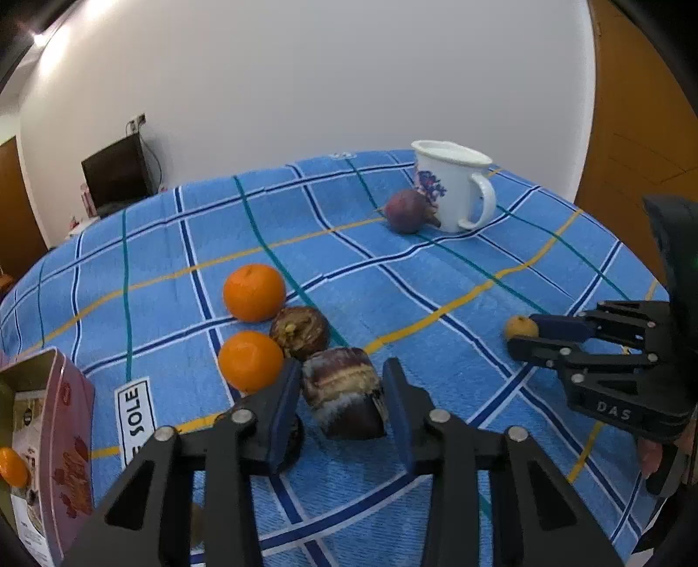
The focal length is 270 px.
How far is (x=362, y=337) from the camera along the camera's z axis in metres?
0.175

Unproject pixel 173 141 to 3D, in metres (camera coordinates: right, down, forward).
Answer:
(-0.965, -0.900, 1.107)

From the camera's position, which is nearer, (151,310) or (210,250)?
(151,310)

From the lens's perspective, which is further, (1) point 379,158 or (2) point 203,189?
(1) point 379,158

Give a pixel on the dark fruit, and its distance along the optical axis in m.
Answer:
(345, 393), 0.100 m

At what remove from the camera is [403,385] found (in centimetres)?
9.8

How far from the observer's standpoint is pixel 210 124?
104.4 centimetres

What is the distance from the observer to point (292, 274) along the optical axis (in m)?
0.228

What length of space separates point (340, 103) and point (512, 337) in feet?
3.851

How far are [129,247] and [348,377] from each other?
0.925 feet

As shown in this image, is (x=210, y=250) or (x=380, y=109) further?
(x=380, y=109)

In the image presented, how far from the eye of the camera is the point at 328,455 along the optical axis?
0.391ft

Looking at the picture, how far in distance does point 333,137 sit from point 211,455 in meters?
1.252

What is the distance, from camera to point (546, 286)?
0.216 m

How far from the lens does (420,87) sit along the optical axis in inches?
32.11

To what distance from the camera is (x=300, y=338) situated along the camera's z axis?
0.156 metres

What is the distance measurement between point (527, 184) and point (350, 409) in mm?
420

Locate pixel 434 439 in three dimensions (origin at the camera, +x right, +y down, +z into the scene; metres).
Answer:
(0.029, 0.044, 0.071)
